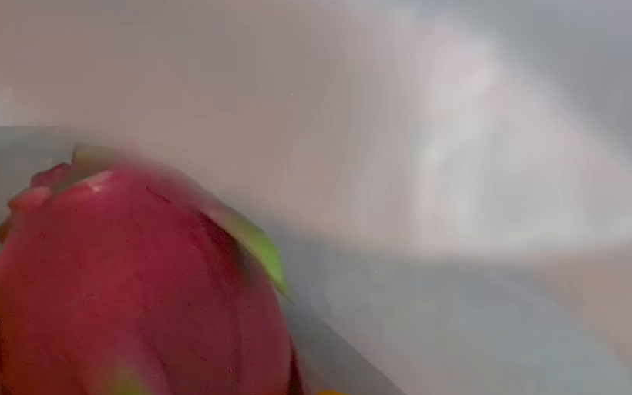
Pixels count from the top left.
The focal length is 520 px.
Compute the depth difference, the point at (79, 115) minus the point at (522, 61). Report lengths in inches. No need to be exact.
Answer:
-3
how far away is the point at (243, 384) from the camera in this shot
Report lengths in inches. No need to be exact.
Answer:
5
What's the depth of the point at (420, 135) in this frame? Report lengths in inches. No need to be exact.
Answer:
10
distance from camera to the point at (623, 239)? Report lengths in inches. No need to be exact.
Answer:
11
